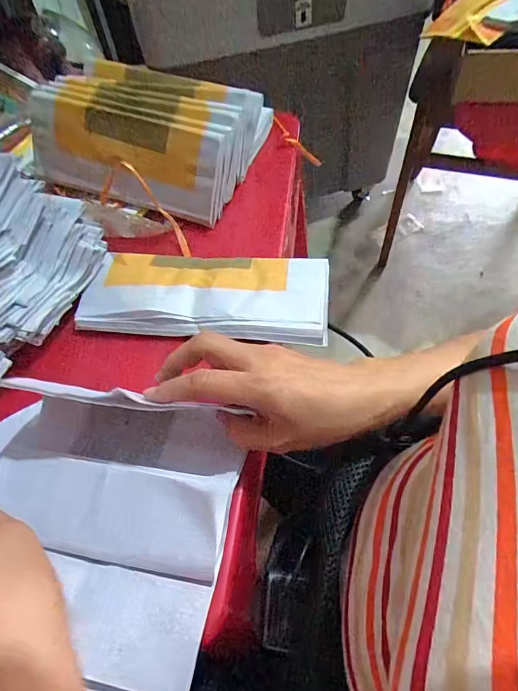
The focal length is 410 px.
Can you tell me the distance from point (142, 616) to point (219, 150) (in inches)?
16.36

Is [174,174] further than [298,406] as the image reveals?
Yes

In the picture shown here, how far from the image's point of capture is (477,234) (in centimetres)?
112.0

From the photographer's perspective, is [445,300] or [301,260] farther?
[445,300]

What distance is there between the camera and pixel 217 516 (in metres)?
0.276

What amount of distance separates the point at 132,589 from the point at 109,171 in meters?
0.426

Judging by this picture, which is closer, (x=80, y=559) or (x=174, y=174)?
(x=80, y=559)

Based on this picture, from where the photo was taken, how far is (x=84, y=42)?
1338 mm

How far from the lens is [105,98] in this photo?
18.05 inches

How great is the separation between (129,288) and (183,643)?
0.291 meters

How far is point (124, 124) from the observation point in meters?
0.446

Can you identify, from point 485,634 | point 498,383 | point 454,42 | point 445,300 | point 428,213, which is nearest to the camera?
point 485,634

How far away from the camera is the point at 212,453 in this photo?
0.315m

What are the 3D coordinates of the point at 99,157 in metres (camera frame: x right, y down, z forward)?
(-0.183, -0.217, 0.470)

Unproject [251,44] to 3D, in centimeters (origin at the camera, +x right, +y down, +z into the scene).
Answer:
(-1.5, -55.9, 75.7)

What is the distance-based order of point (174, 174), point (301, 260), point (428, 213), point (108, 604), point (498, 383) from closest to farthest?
point (498, 383) < point (108, 604) < point (301, 260) < point (174, 174) < point (428, 213)

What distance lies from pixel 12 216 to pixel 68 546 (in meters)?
0.282

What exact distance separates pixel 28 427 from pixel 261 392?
0.655 ft

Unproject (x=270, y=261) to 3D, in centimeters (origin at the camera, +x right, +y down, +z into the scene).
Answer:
(1.1, -8.4, 40.8)

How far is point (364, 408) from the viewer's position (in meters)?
0.275

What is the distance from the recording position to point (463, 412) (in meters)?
0.203

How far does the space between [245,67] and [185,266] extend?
639 mm

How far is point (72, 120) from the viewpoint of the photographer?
46.2 cm
